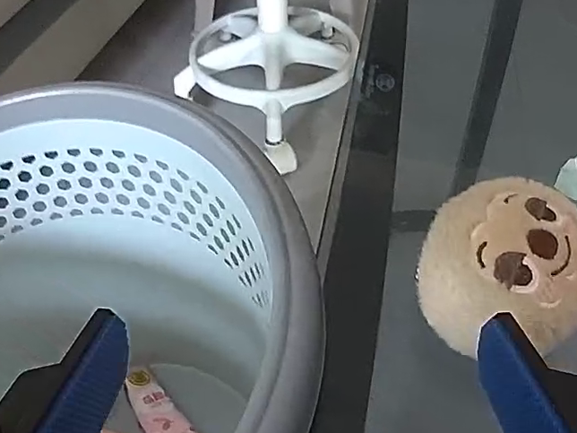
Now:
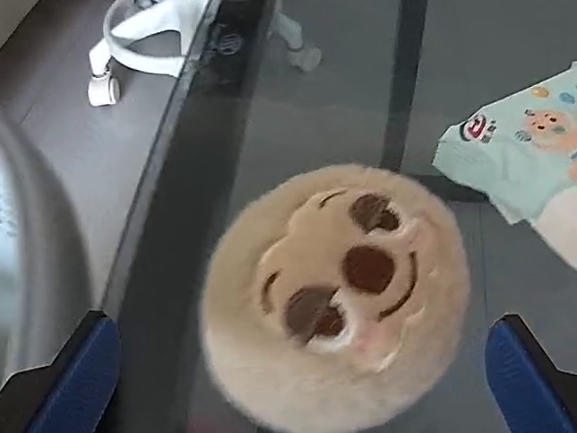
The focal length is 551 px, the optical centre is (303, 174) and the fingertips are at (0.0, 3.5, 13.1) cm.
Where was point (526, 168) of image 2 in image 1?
out of view
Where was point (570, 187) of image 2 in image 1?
out of view
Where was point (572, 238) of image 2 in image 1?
out of view
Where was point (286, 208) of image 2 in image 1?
[481, 202]
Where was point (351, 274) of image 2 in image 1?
[532, 246]
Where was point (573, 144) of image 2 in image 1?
out of view
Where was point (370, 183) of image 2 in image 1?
[532, 190]
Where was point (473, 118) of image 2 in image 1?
out of view
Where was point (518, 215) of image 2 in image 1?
out of view
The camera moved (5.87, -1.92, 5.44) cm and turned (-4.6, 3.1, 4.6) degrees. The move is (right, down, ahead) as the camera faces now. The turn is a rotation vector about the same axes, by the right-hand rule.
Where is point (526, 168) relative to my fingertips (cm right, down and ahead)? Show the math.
In image 1: out of view, so can't triangulate
Estimated depth ≈ 16.4 cm
Right of the camera ≈ 7.0 cm
Down from the camera ≈ -0.2 cm
From the fingertips = (right, down, depth) − fingertips = (7.0, -0.2, 16.4) − (0.0, 3.5, 13.1) = (7.0, -3.7, 3.3) cm
Between the fingers? no
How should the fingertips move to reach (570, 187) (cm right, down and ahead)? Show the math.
In image 1: out of view, so can't triangulate
Estimated depth ≈ 15.3 cm
Right of the camera ≈ 8.1 cm
Down from the camera ≈ 0.4 cm
From the fingertips = (right, down, depth) − fingertips = (8.1, 0.4, 15.3) − (0.0, 3.5, 13.1) = (8.1, -3.1, 2.2) cm
Between the fingers? no
